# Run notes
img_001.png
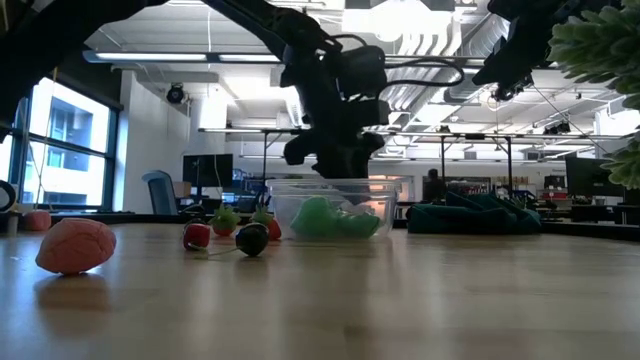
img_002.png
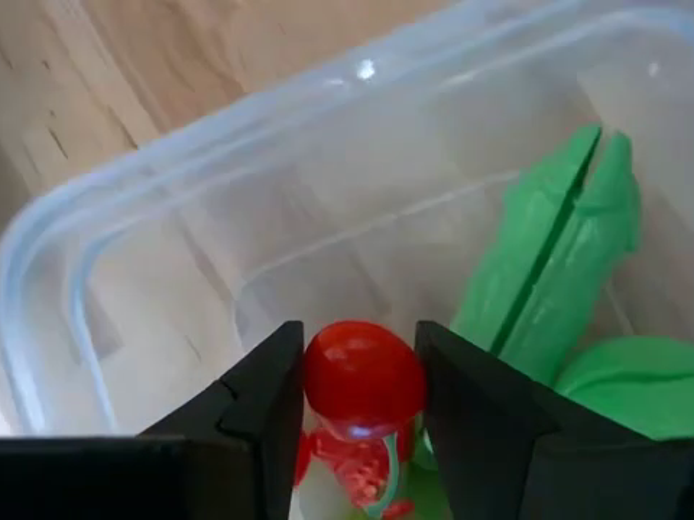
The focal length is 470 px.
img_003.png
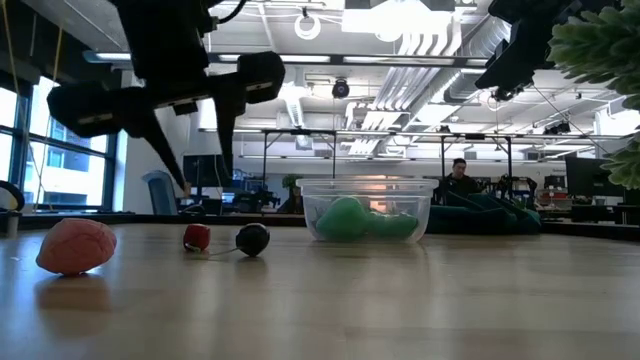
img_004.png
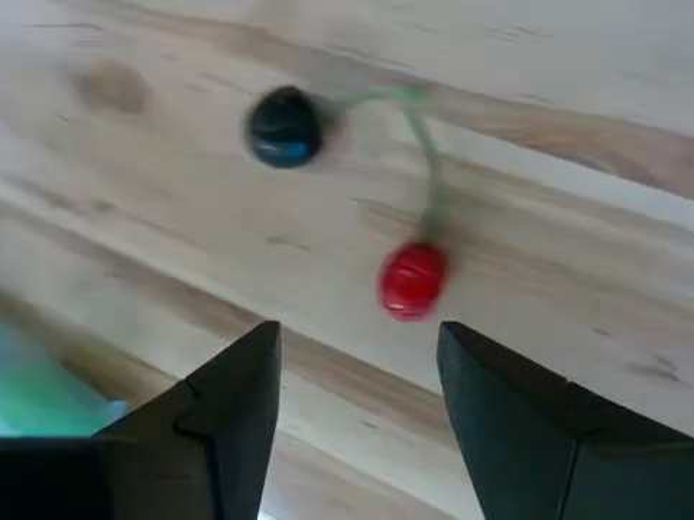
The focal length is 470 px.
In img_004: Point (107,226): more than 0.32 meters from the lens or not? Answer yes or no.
No.
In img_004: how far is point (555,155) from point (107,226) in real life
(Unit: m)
0.173 meters.
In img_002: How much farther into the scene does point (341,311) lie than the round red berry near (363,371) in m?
0.067 meters.
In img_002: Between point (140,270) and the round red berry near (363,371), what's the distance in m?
0.111 meters.
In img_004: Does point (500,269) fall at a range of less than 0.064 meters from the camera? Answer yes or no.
No.
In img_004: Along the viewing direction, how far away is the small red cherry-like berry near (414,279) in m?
0.143 meters.
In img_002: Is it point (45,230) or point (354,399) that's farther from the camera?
Point (45,230).
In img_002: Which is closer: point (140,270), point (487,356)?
Point (487,356).
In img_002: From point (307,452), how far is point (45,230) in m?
0.127 meters.
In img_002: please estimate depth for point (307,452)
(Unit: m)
0.137 meters.
